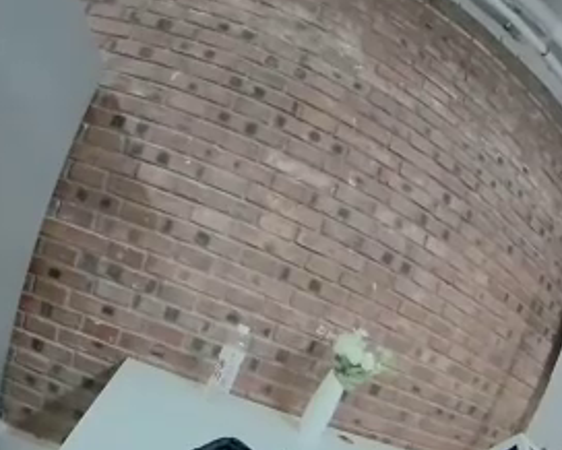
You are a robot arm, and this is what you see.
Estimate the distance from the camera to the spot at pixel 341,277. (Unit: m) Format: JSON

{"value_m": 0.975}

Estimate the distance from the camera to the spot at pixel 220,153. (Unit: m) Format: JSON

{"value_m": 0.909}

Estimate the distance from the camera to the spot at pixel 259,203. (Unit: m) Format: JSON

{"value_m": 0.925}

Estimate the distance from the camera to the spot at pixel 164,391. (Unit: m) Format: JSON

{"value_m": 0.651}

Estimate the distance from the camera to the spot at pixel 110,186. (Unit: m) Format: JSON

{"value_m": 0.808}

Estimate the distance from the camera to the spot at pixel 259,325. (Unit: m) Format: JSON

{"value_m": 0.881}

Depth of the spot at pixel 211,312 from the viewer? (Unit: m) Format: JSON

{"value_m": 0.845}

